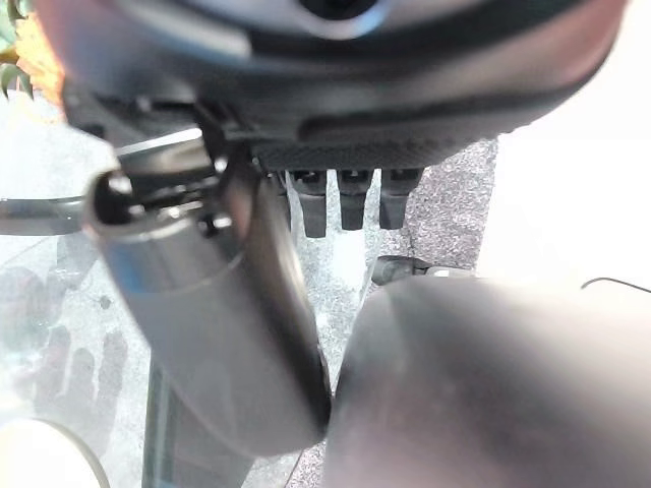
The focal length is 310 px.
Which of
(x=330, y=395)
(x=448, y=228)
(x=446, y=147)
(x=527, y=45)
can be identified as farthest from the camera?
(x=448, y=228)

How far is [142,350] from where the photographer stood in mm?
331

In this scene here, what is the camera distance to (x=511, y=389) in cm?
6.0

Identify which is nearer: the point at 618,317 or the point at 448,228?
the point at 618,317

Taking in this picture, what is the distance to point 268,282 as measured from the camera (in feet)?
0.203

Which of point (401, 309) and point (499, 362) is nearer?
point (499, 362)

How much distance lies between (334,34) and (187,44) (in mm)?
20

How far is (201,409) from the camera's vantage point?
0.073 meters

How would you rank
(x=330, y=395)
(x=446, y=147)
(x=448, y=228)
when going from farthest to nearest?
(x=448, y=228), (x=330, y=395), (x=446, y=147)

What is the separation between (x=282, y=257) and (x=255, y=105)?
0.030 meters

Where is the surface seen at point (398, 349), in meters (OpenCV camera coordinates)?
(0.021, 0.026, 0.082)

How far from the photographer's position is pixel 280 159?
0.227 ft

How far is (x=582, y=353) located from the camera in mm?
71

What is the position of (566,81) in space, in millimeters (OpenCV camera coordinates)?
(41, -28, 50)

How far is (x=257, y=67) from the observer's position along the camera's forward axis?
45 mm

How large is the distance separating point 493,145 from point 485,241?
0.173m

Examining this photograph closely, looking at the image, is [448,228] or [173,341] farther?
[448,228]

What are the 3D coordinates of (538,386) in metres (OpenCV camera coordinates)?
(0.043, 0.026, 0.060)

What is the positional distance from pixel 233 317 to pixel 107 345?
1.216 feet

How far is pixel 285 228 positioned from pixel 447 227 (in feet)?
1.852

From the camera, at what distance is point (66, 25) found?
42 millimetres

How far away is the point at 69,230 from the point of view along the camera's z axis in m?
0.353
